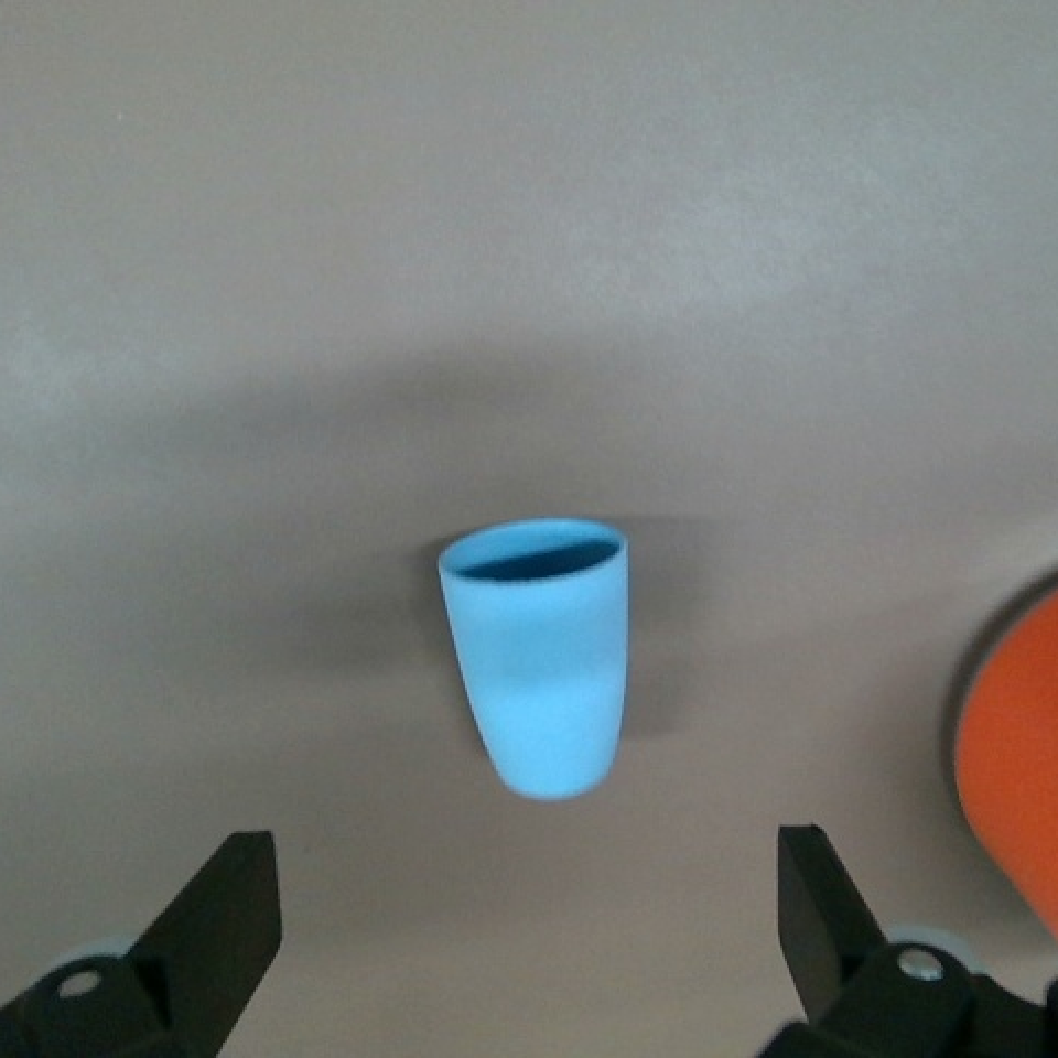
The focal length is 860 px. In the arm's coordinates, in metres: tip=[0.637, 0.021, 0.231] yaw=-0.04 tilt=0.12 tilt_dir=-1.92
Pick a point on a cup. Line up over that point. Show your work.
Cup: at (532, 589)
Where the gripper would land: (569, 585)
Offset right in the image ≈ -0.014 m
Offset up in the image ≈ -0.001 m
Image right, in the arm's axes = (cos(yaw), sin(yaw)) = (cos(-0.04), sin(-0.04)) = (0.999, -0.040)
Image up, in the arm's axes = (-sin(yaw), cos(yaw)) = (0.040, 0.999)
Move = offset right × image right + offset up × image up = -0.014 × (0.999, -0.040) + (-0.001) × (0.040, 0.999) = (-0.014, 0.000) m
Target = tip + move = (0.637, 0.021) + (-0.014, 0.000) = (0.623, 0.021) m
Distance to move = √((-0.014)² + 0.000²) = 0.014 m
Lined up before the move (within 0.02 m)? 0.014 < 0.02, so yes
